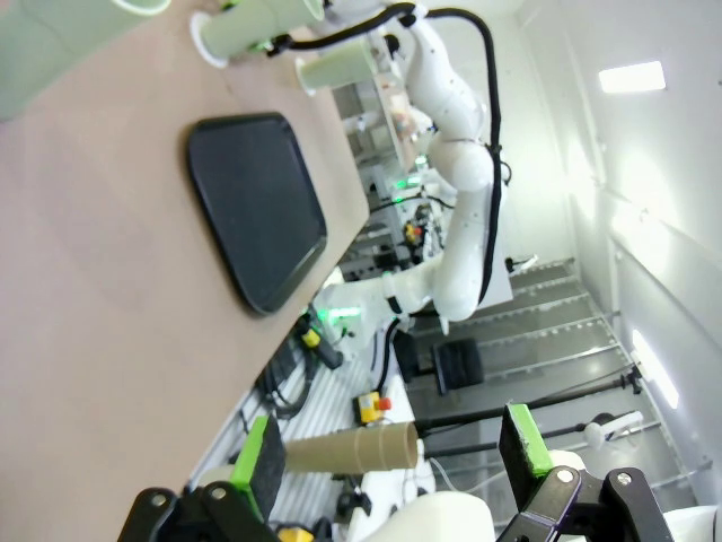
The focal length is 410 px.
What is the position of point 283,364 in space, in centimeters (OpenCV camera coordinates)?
(-15.3, 17.2, 79.5)

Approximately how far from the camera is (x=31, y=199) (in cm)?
23.2

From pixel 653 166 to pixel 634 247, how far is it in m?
0.95

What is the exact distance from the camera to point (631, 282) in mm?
3707

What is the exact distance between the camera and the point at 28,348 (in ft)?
0.70

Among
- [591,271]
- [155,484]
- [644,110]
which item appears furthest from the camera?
[591,271]

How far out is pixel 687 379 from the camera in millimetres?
2690

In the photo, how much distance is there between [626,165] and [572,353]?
2033 millimetres

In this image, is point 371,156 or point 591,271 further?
point 591,271

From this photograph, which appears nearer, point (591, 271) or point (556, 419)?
point (556, 419)

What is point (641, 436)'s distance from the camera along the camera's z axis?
9.166ft

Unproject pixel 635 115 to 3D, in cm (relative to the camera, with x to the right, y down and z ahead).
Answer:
(241.1, -141.6, 283.4)

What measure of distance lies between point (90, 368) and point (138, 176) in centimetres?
19.1

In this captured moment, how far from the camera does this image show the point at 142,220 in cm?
35.1

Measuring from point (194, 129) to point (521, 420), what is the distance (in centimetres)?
45.7

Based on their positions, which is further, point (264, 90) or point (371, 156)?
point (371, 156)

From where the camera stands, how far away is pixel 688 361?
105.59 inches

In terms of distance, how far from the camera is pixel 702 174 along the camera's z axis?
2.15 metres

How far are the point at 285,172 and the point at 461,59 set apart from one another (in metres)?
4.73

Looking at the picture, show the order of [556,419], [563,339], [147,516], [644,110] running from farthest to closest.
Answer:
[563,339] → [556,419] → [644,110] → [147,516]

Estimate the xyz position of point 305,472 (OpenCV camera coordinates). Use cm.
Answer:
(-10.9, 38.3, 74.1)

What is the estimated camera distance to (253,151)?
1.919 ft

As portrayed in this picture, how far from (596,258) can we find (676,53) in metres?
2.92
